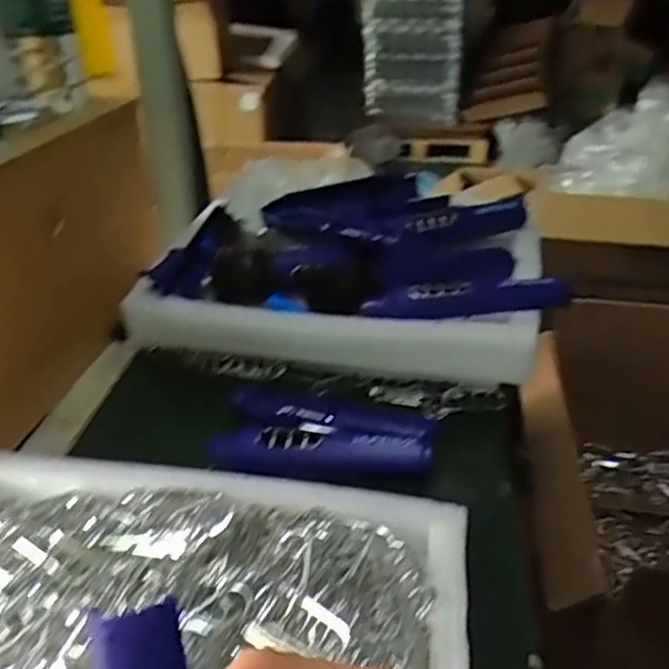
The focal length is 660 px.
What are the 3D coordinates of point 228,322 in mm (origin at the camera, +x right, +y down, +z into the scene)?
(-90, -10, 566)

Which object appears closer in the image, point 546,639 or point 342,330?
point 342,330

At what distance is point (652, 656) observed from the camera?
592 mm

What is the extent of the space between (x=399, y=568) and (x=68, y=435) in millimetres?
310

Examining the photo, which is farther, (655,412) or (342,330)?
(655,412)

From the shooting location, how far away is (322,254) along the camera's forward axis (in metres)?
0.61

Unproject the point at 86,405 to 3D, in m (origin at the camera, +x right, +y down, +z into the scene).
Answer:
(-0.223, 0.064, 0.594)

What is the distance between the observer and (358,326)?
538mm

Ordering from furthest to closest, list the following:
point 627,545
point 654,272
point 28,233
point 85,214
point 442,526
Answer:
point 654,272 > point 627,545 > point 85,214 > point 28,233 > point 442,526

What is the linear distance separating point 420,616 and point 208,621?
111 mm

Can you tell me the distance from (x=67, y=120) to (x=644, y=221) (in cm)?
93.9

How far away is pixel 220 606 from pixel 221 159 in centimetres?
107.5

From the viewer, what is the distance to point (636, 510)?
1.02 m

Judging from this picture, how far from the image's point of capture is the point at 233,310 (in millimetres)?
564

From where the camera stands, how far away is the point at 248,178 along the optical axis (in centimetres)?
78.3

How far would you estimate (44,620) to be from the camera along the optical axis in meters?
0.33

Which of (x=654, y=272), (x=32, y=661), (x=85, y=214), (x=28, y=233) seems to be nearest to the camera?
(x=32, y=661)

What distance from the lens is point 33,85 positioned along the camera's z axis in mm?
606

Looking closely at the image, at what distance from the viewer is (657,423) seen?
101.9cm

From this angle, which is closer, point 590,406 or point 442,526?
point 442,526

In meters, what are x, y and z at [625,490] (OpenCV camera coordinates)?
(0.462, 0.248, 1.043)

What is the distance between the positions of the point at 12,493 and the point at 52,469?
28 mm

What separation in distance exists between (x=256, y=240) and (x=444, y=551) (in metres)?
0.40
